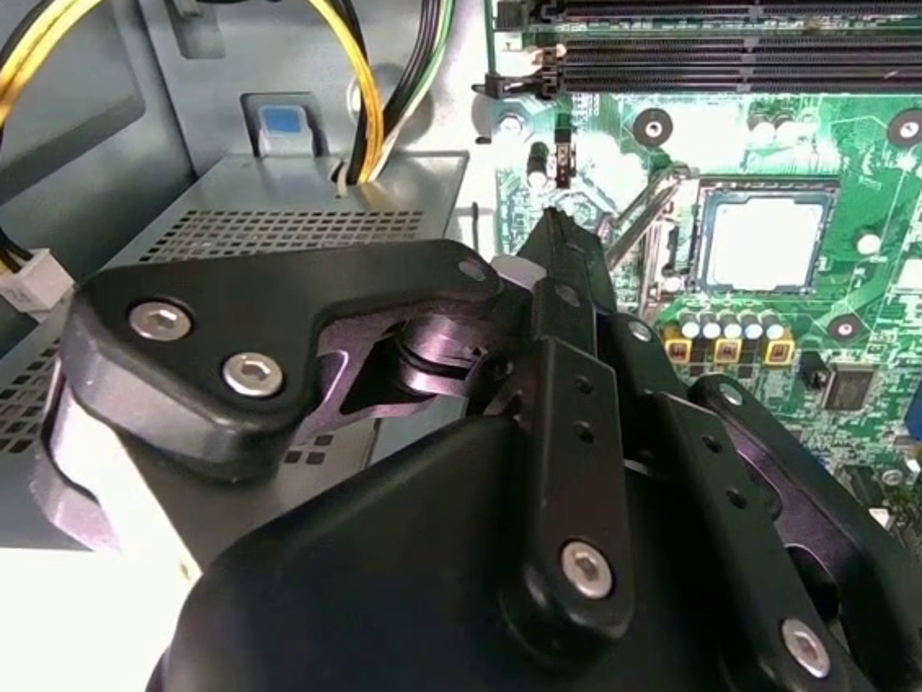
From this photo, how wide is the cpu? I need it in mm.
38 mm.

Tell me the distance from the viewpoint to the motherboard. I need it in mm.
201 mm.

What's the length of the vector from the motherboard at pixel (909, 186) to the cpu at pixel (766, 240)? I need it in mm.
46 mm.

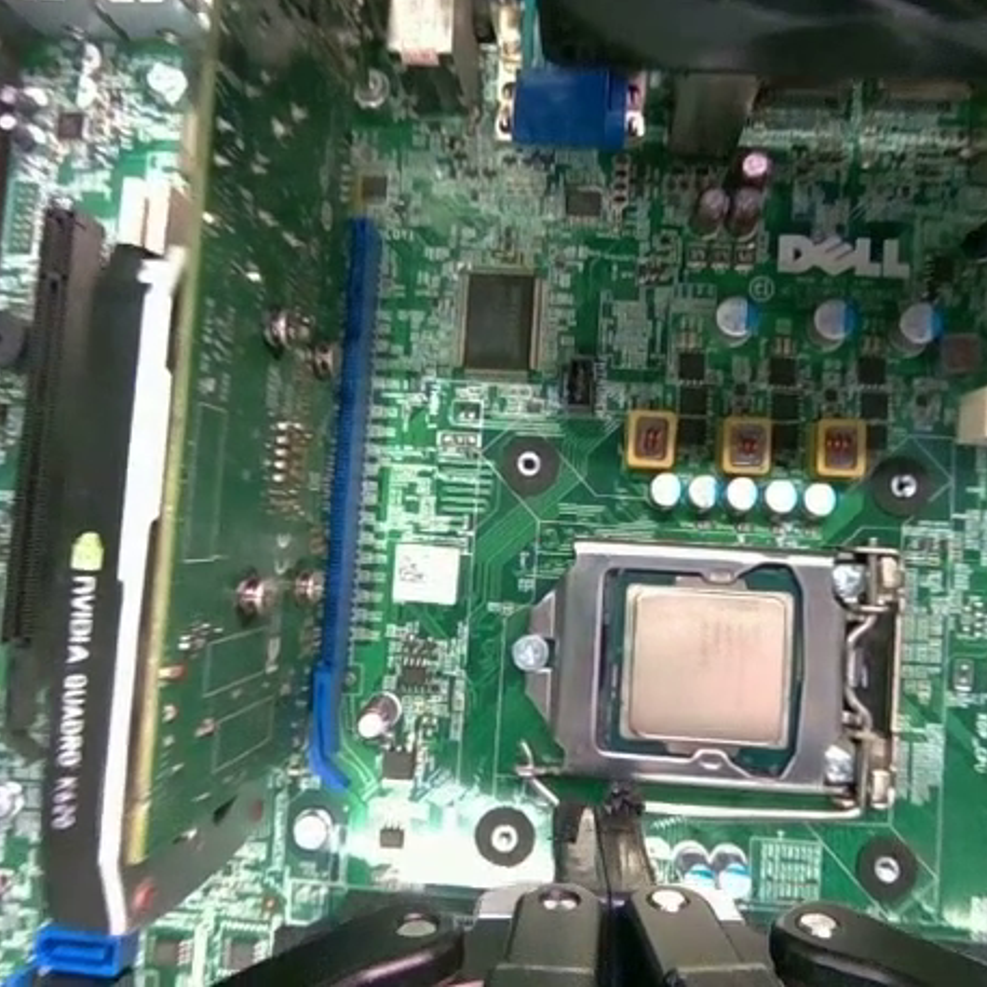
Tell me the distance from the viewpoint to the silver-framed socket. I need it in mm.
167 mm.

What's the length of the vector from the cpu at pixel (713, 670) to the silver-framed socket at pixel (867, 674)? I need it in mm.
30 mm.

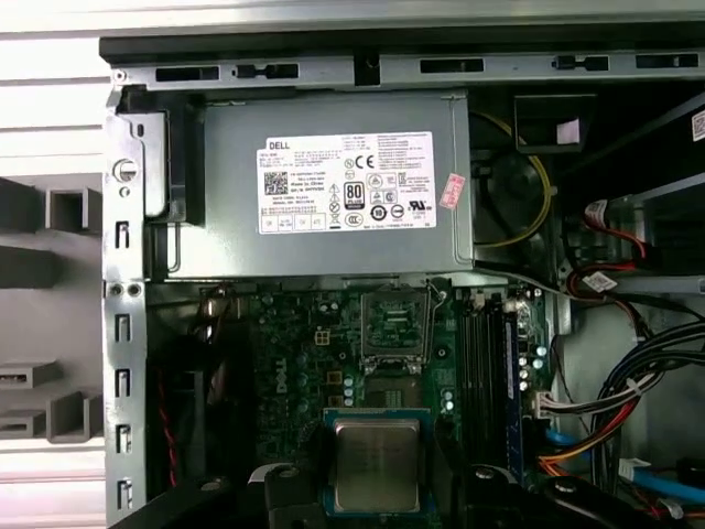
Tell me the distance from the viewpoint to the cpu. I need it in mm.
151 mm.

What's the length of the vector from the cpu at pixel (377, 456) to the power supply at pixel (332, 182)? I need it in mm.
112 mm.

